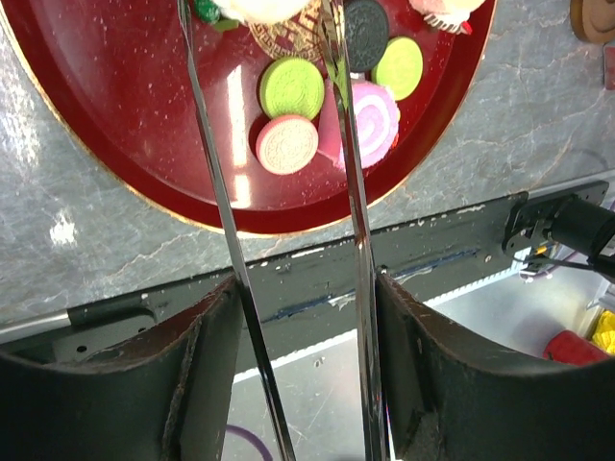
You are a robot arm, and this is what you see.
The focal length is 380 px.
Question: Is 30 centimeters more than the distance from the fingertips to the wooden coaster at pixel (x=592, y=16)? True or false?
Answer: False

